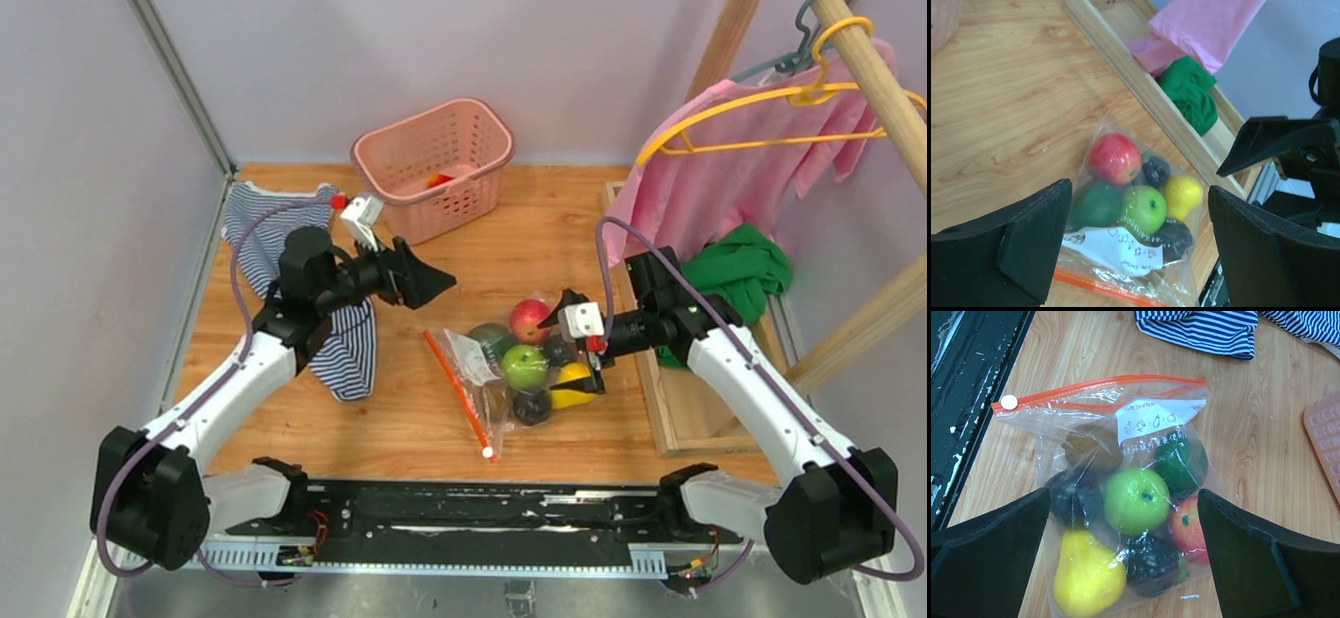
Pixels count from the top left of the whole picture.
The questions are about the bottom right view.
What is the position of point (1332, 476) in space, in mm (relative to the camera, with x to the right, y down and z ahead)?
(334, 24, 414)

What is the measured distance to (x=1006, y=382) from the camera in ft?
1.03

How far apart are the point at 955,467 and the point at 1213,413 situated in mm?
360

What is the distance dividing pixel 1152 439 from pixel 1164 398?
5.7 cm

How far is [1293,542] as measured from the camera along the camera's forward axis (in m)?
0.07

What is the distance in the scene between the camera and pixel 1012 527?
104 millimetres

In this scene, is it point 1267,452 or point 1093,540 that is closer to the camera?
point 1093,540

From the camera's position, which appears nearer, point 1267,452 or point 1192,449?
point 1192,449

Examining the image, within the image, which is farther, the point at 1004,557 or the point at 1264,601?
the point at 1004,557

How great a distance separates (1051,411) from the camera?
25.7 cm

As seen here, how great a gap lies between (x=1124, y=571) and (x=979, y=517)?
181 mm

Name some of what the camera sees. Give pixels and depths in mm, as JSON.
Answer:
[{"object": "light green apple", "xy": [1135, 501], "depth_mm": 255}, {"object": "yellow pear", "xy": [1087, 573], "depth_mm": 228}, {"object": "red apple", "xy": [1189, 525], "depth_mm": 273}, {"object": "fruit", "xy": [1125, 494], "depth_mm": 256}]

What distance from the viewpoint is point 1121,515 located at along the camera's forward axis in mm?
255

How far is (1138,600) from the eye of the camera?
0.29 meters

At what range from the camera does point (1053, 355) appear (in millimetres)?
341

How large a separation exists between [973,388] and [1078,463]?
17.3cm

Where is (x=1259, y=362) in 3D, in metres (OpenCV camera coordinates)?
(0.231, -0.185, 0.454)

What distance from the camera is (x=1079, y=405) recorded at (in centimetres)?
26.0
